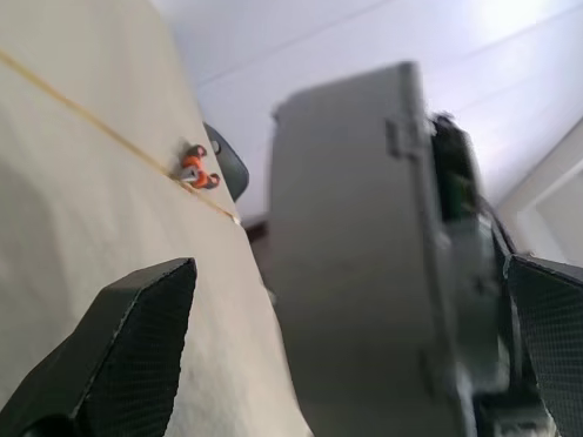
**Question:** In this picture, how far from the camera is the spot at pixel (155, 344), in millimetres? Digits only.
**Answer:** 80

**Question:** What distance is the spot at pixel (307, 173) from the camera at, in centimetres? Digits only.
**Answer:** 9.9

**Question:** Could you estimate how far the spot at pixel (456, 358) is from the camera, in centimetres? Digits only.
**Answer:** 8.9

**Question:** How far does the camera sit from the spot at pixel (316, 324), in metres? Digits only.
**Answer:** 0.092

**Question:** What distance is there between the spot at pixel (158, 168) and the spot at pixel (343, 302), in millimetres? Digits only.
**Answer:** 428

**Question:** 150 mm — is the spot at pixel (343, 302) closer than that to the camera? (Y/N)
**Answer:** Y

